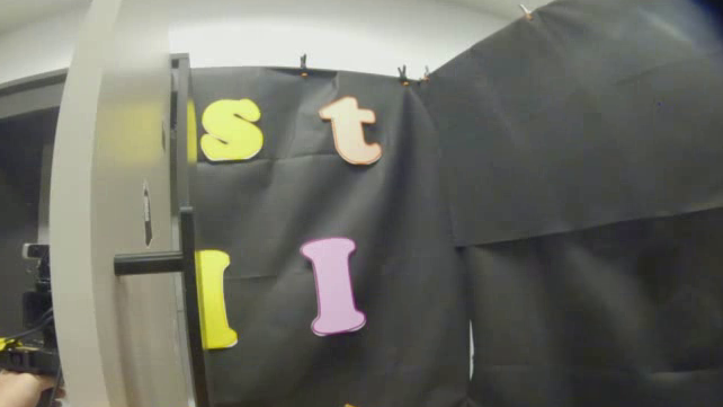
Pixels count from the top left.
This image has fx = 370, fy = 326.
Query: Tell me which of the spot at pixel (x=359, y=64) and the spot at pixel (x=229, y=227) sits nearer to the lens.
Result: the spot at pixel (x=229, y=227)
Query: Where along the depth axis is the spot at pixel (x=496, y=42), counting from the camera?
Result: 106.9 cm
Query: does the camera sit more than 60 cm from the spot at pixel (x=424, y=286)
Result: yes
